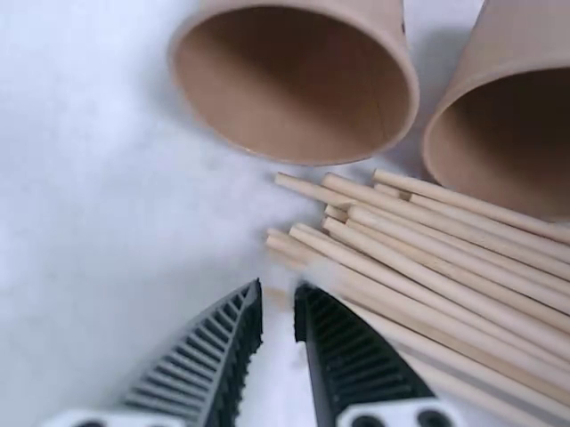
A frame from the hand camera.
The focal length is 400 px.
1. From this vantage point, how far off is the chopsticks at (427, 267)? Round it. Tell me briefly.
About 14 cm.
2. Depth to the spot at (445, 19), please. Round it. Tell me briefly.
I'd estimate 18 cm.
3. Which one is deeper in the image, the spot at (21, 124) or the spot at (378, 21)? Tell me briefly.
The spot at (21, 124) is deeper.
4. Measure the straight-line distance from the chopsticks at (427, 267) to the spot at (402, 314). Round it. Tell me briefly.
2 cm
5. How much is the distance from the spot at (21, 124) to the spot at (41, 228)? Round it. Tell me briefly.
~4 cm
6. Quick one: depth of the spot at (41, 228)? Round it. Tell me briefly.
Roughly 15 cm.
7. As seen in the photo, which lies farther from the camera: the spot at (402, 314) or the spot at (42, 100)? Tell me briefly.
The spot at (42, 100) is farther.
